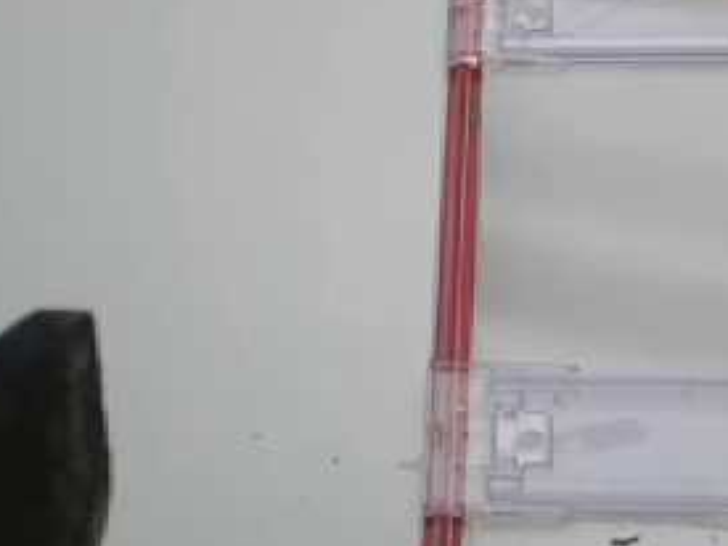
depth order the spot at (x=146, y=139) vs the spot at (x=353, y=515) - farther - the spot at (x=146, y=139)
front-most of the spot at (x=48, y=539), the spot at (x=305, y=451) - the spot at (x=48, y=539)
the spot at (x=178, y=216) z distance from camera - 15.1 in
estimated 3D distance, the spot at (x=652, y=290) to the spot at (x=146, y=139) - 6.2 in
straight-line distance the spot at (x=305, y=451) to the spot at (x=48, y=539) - 9.3 in
